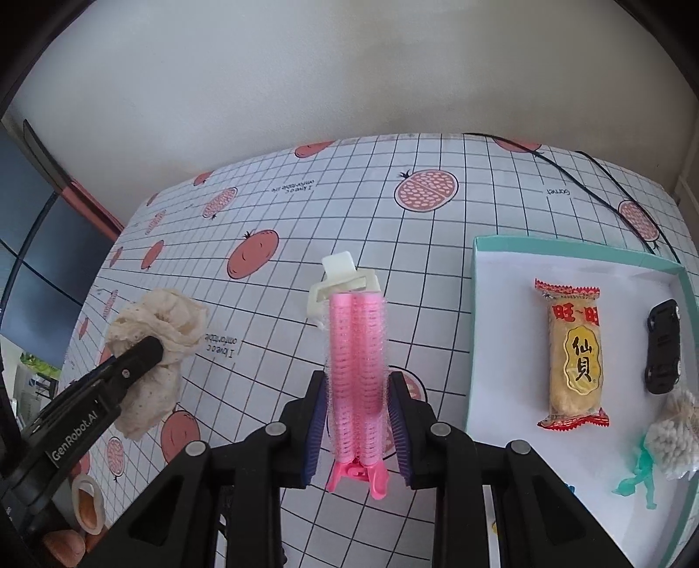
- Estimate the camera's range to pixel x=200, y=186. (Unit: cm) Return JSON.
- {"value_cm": 44.9}
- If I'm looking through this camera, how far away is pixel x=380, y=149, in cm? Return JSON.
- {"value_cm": 30.2}
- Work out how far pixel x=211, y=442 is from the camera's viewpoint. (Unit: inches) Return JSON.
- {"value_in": 7.6}
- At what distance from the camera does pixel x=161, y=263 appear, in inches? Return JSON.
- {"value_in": 14.2}
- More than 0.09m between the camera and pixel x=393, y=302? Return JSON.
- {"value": true}
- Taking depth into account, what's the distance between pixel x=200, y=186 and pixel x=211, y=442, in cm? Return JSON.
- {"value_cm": 49.0}
